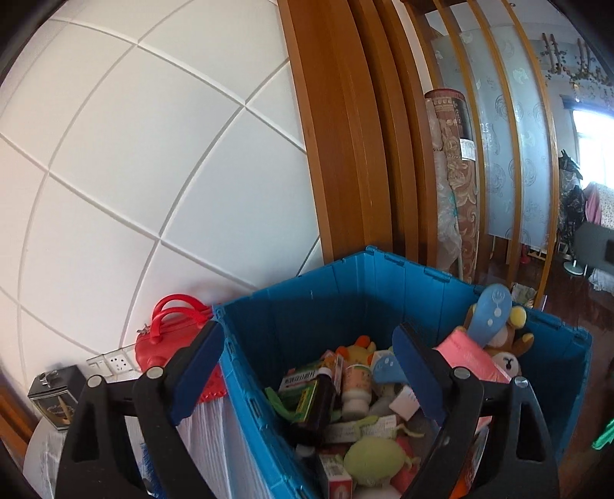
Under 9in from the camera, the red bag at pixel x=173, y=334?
No
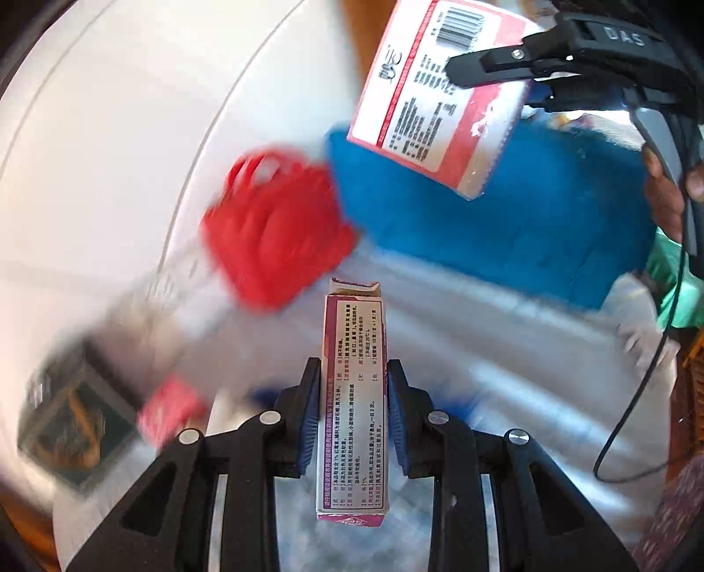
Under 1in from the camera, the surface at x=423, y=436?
No
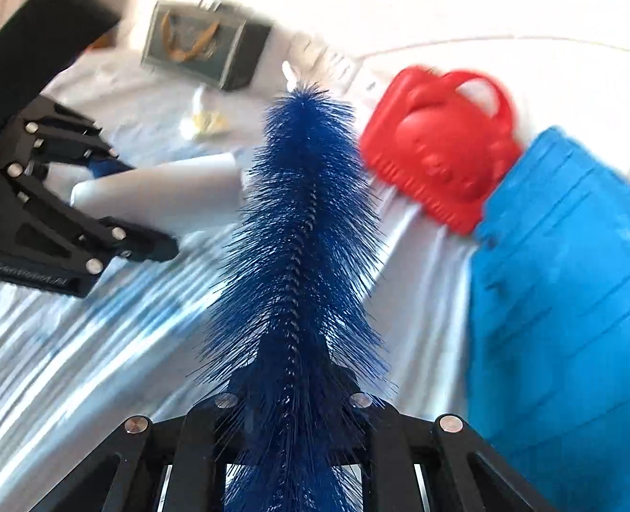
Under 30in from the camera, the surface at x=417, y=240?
Yes
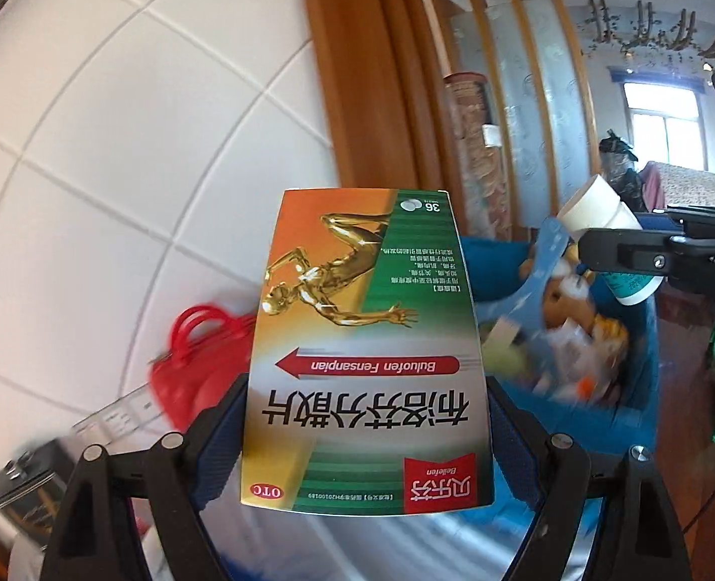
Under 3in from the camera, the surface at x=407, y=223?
No
